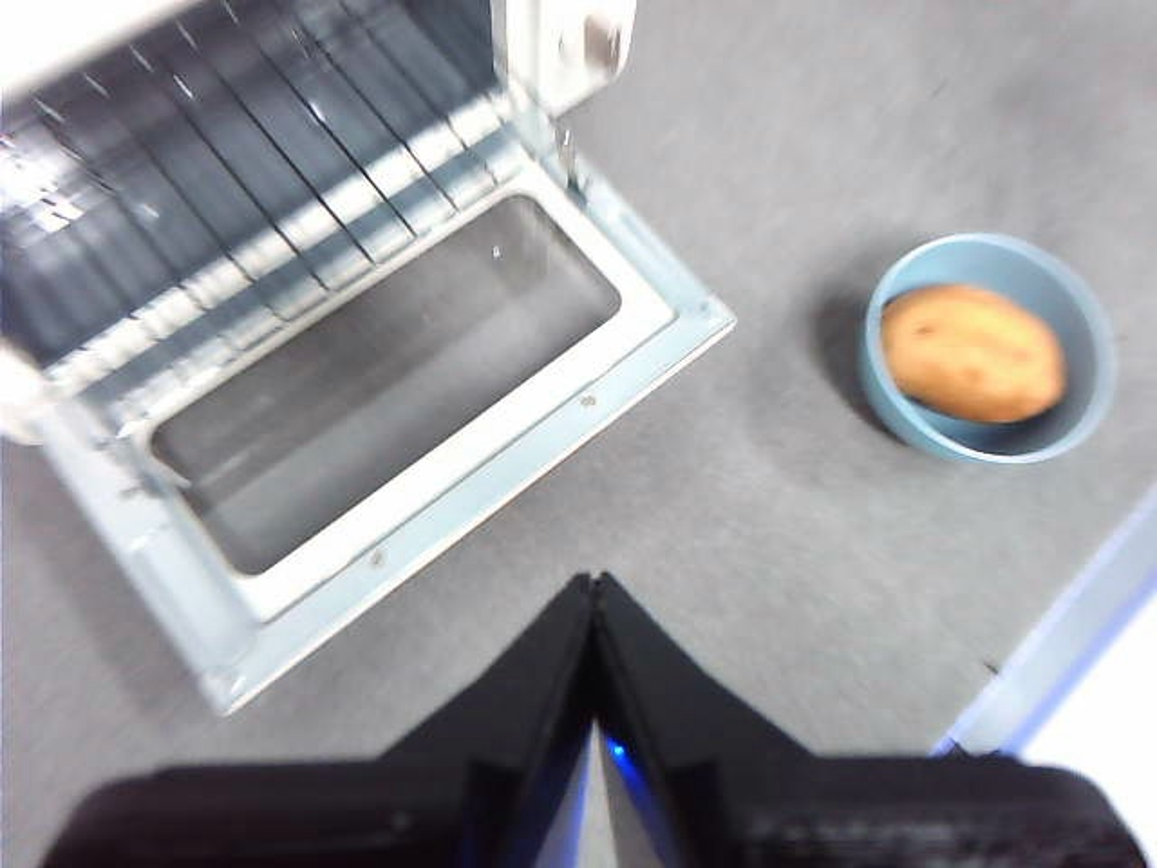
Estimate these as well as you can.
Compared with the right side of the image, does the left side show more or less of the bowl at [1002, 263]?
less
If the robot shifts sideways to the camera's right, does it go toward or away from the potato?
toward
